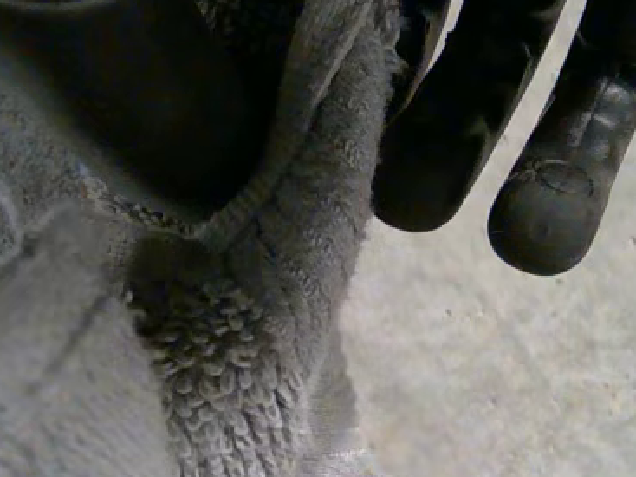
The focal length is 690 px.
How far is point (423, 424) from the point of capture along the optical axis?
0.697 m

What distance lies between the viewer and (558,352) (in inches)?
25.47

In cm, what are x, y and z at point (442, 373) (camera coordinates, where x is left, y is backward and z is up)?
(-12.6, -68.5, -13.7)

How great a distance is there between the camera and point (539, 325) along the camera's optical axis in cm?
65.0

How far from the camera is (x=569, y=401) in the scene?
2.122 feet

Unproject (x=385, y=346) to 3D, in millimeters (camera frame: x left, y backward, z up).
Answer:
(-70, -703, -112)

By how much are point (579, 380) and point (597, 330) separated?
0.052m

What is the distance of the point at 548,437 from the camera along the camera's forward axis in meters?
0.656

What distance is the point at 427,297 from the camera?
0.684 m

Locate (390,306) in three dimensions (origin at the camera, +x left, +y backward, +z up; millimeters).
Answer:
(-74, -697, -70)

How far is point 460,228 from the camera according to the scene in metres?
0.667

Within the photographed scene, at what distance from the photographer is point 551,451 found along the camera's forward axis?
65.6cm

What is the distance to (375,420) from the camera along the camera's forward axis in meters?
0.715
